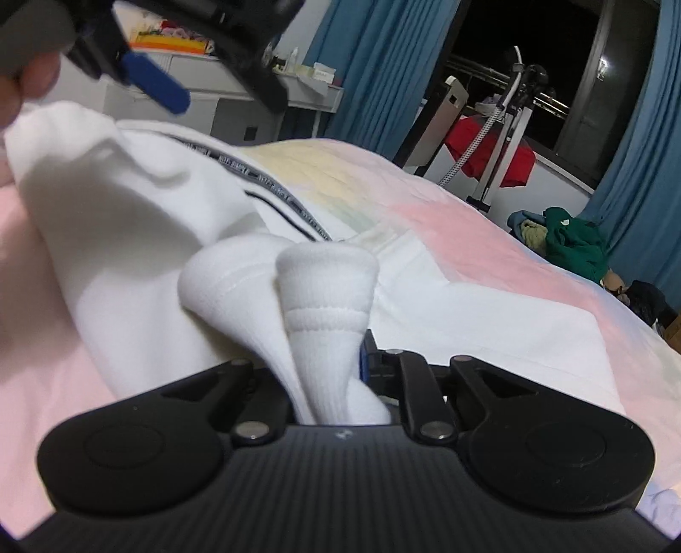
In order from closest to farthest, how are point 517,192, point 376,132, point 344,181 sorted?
1. point 344,181
2. point 517,192
3. point 376,132

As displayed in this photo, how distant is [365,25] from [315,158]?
5.494 ft

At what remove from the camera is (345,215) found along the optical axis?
360 millimetres

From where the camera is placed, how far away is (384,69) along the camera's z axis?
5.121 ft

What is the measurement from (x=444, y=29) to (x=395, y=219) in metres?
1.620

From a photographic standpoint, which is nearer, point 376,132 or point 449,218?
point 449,218

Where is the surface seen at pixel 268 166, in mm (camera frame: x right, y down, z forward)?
(-103, -128, 386)

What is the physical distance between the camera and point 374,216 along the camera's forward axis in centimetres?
39.2

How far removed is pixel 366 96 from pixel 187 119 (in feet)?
3.511

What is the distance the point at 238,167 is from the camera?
284 mm

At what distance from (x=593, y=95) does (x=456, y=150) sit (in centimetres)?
101.3

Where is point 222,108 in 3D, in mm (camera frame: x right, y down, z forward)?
(-690, -867, 1499)

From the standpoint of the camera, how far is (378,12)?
1441mm

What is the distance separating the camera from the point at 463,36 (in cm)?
151.6

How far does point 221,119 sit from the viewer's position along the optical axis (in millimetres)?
1547

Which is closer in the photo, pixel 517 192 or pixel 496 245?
pixel 496 245

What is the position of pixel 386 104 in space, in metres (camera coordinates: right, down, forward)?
(0.215, -0.911, 1.626)

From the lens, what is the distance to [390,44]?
1.491 meters

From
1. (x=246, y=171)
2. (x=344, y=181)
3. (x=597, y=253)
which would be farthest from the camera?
(x=597, y=253)

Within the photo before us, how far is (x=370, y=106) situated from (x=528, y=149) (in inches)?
37.27

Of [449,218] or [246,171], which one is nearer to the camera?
[246,171]

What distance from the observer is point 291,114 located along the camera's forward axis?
1.872m

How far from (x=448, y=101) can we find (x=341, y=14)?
1263 mm
